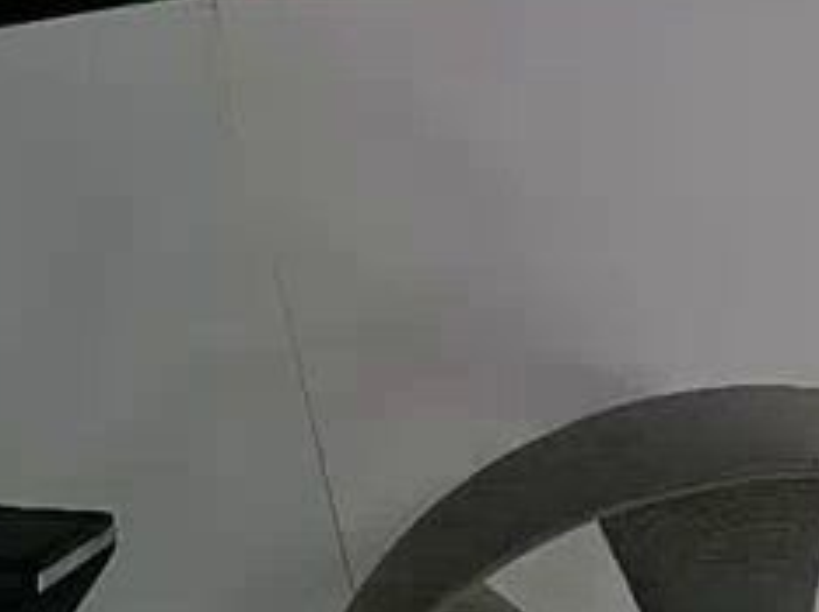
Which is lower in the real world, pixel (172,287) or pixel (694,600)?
Pixel (172,287)
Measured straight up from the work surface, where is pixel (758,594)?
0.237 m
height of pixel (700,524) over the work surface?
0.236 m
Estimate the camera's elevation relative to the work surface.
0.434 m
